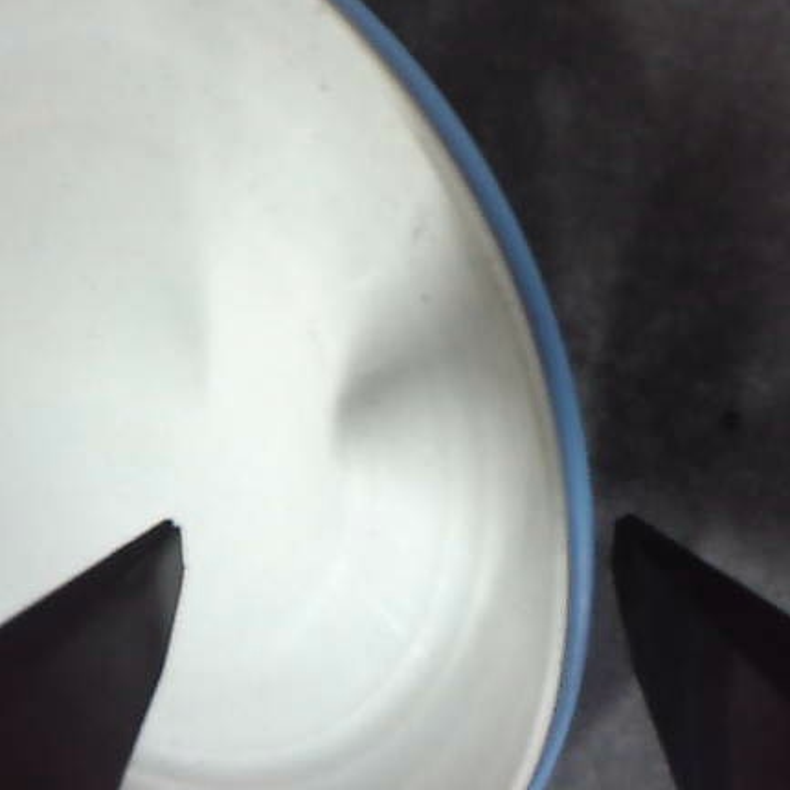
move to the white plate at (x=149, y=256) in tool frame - left 47 mm, up 32 mm, forward 47 mm
